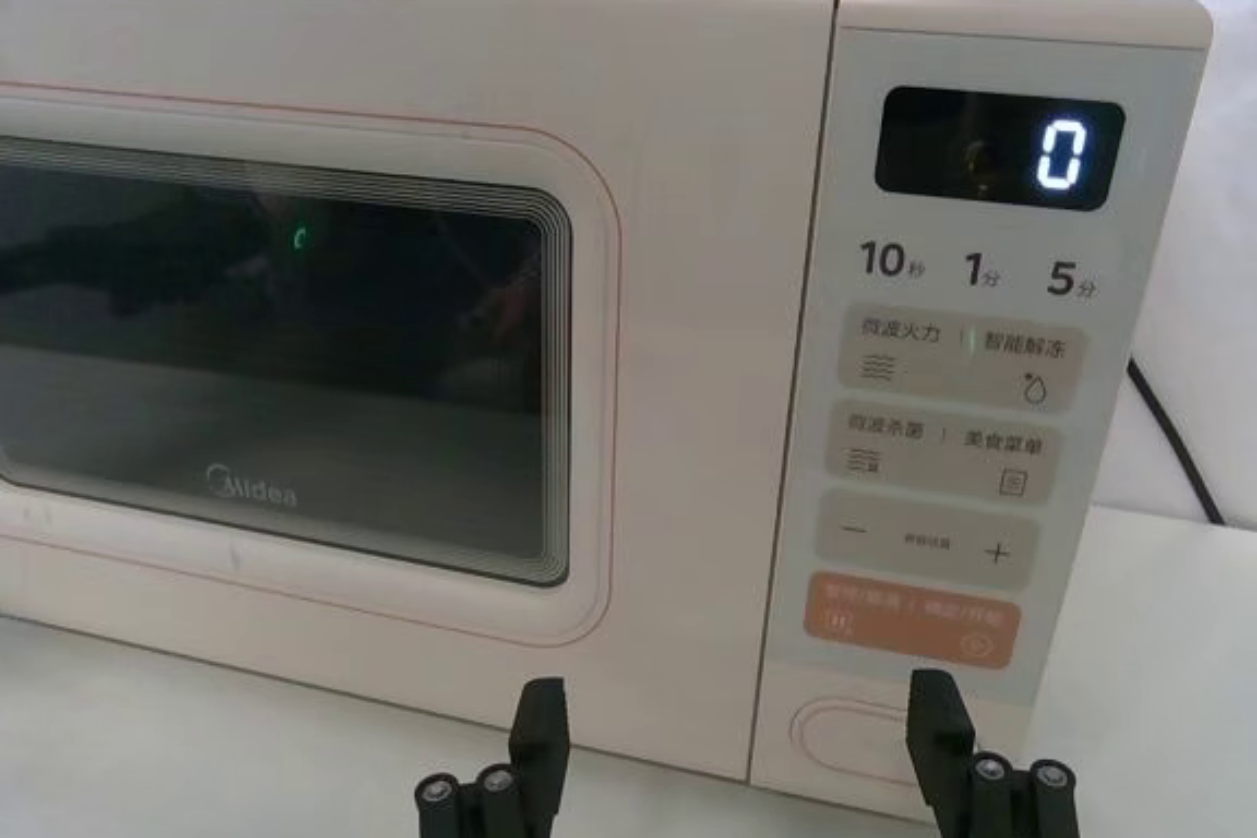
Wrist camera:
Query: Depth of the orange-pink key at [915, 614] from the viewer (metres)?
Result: It's roughly 0.244 metres from the lens.
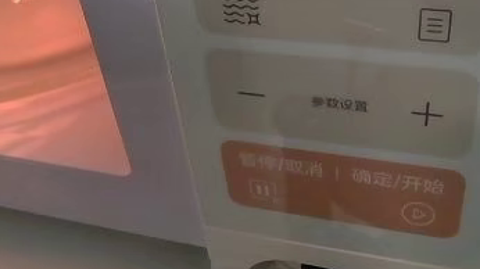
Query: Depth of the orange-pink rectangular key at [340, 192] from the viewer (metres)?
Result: It's roughly 0.133 metres from the lens.
